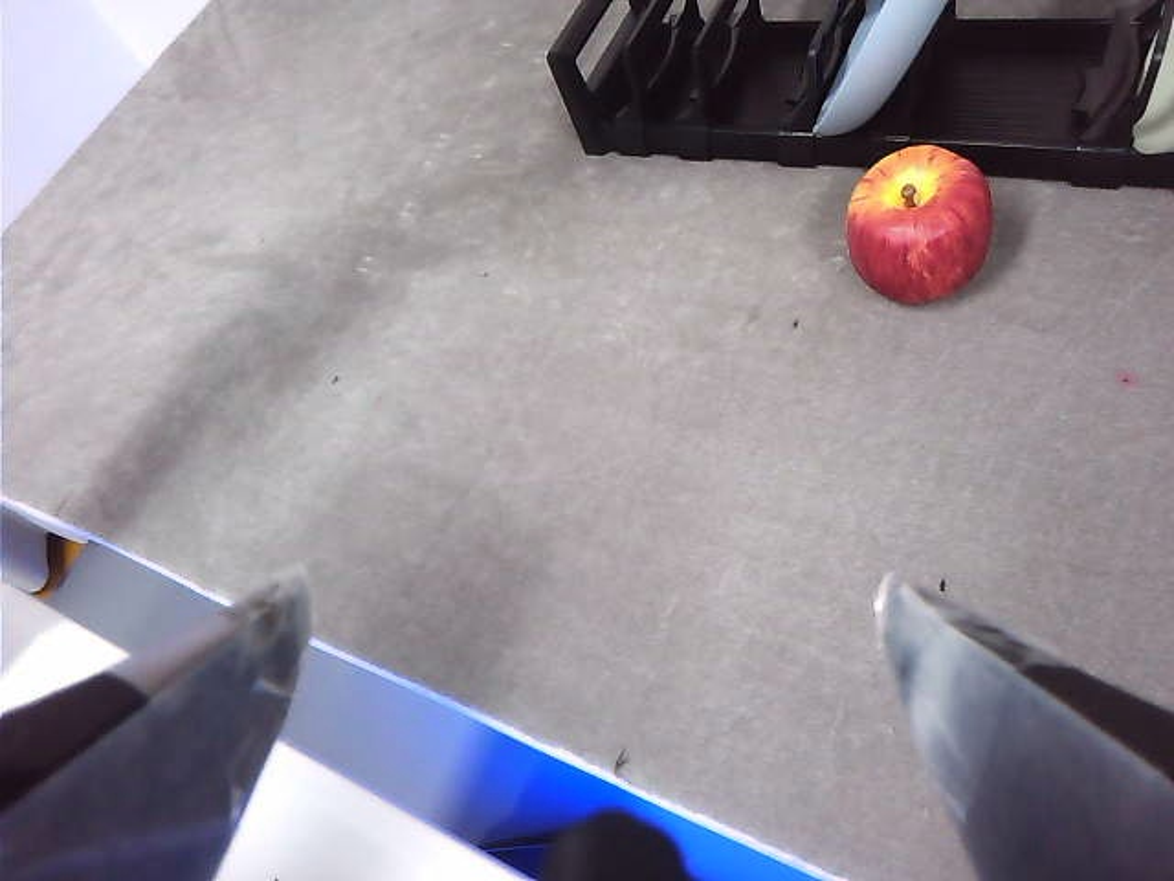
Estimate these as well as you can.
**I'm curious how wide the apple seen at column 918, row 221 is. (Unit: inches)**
2.8 in

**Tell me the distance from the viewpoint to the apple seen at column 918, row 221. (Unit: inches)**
15.4 in

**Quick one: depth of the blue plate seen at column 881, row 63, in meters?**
0.397 m

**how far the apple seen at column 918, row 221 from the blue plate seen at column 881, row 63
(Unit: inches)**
3.1 in

